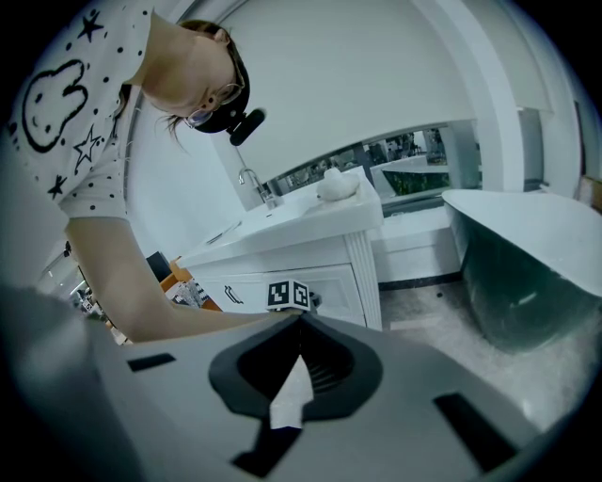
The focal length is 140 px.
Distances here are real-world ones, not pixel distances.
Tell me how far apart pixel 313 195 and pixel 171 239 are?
2.287m

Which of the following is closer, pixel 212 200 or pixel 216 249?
pixel 216 249

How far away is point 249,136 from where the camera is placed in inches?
32.66

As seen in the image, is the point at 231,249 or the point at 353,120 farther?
the point at 353,120

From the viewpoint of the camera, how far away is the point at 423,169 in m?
1.090

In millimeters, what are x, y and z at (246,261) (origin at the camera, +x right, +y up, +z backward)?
(-182, -64, -451)

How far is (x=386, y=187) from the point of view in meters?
1.455

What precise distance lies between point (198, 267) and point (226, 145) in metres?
0.864

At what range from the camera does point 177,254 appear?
1.885 metres

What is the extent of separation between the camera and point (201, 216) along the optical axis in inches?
45.52

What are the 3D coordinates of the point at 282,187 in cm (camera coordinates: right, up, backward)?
(-16.6, 46.7, -117.1)

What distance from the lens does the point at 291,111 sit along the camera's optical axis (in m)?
0.671

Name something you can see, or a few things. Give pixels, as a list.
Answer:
- wall (376, 67)

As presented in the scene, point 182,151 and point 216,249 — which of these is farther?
point 182,151

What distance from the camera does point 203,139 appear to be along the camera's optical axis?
2.463 ft

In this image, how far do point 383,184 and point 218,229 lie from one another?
1.800m

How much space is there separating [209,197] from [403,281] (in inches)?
63.08

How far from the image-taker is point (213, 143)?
0.761 meters
